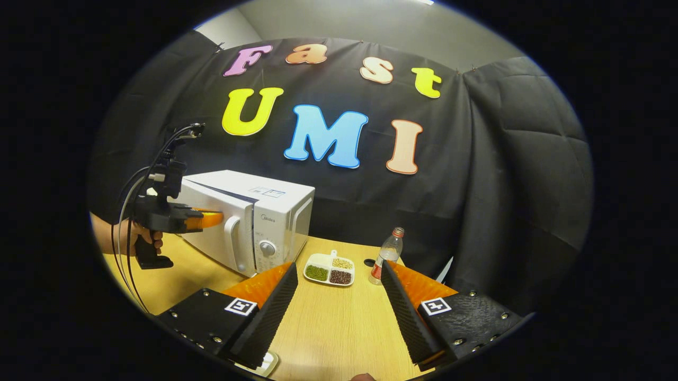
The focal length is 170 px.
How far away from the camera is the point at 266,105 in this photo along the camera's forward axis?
2.235 ft

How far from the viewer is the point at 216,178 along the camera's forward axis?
452 mm

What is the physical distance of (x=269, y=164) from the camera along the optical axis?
0.73 meters

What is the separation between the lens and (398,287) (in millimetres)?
97

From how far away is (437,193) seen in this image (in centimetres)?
72.0

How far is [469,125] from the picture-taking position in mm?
648

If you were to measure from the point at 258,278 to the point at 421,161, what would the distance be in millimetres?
801

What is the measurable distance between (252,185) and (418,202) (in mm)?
694

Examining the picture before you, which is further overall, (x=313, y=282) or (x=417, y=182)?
(x=417, y=182)

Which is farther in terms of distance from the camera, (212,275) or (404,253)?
(404,253)

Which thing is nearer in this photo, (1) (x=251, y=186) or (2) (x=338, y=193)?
(1) (x=251, y=186)

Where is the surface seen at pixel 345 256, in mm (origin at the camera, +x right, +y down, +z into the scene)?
(21, 267, 600)

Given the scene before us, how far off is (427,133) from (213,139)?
44.54 inches

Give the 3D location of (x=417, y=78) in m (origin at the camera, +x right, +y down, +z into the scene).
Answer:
(0.446, -0.751, 0.668)

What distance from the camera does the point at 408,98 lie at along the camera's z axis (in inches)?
26.88

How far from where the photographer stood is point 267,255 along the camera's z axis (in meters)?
0.36

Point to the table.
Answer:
[339, 328]

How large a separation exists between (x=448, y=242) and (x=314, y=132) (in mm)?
938
